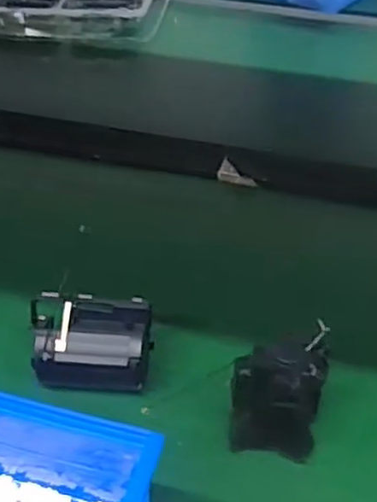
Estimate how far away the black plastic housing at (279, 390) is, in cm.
36.1
